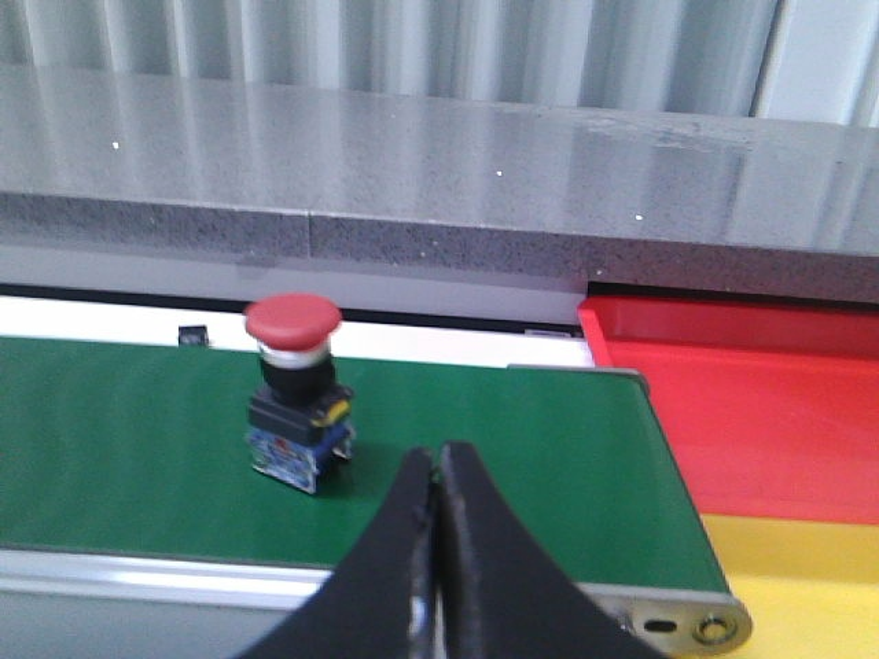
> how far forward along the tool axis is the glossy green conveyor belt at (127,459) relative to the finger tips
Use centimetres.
15.6
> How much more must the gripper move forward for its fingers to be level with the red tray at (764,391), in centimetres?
34.9
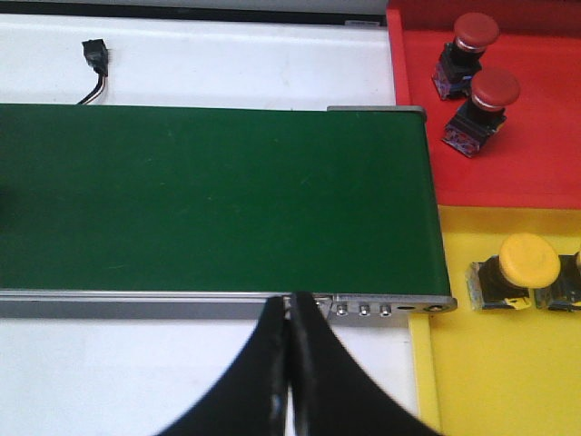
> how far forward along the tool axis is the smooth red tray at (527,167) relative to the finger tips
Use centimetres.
30.0
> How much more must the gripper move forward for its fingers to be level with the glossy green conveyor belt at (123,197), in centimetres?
19.9
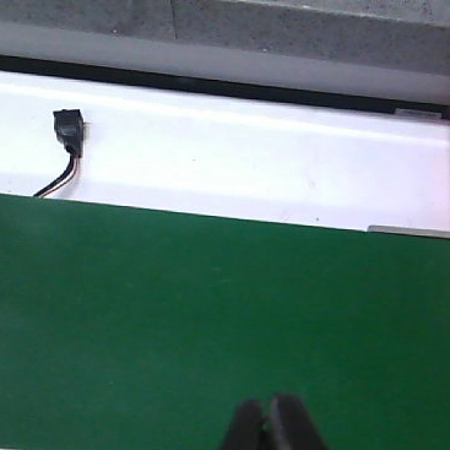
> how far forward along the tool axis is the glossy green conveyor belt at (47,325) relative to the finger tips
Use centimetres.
19.1
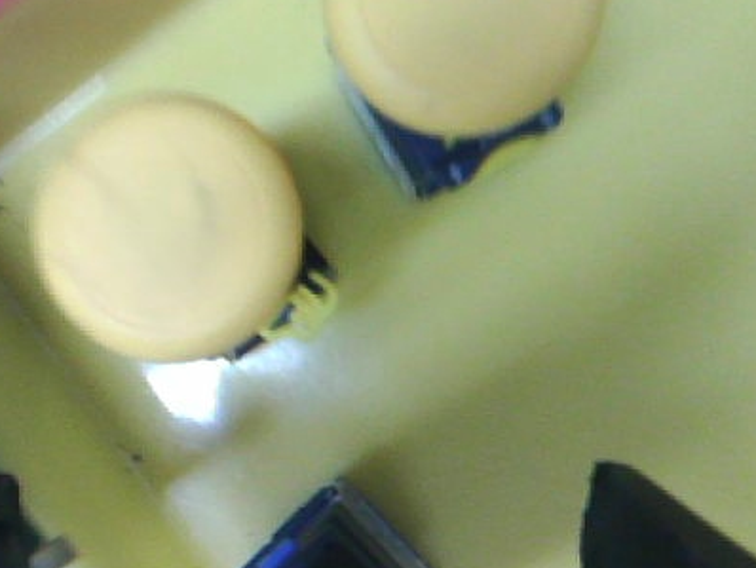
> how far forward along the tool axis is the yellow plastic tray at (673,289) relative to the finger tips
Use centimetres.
8.9
